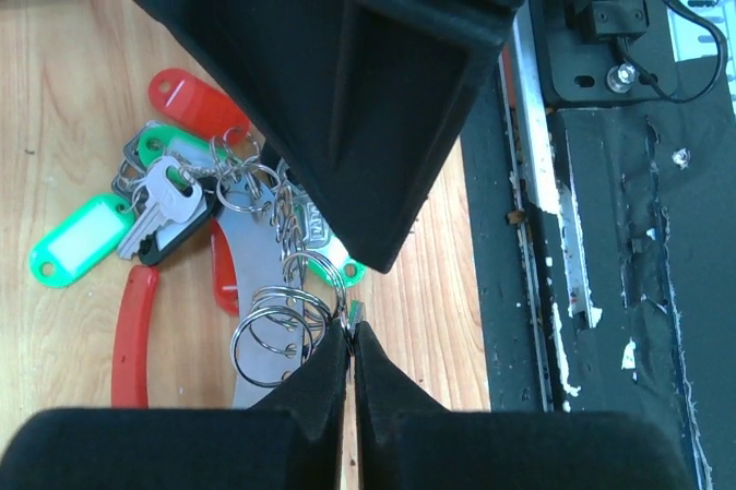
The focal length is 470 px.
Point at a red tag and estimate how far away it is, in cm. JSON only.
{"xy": [186, 98], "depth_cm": 20.7}
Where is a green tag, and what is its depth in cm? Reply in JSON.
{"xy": [85, 237], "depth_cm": 19.9}
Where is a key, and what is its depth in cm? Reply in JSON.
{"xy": [169, 206], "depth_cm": 18.8}
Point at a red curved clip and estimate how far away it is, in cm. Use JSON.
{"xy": [131, 338], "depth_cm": 19.4}
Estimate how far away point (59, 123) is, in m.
0.205
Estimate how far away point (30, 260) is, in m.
0.198
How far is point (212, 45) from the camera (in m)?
0.096
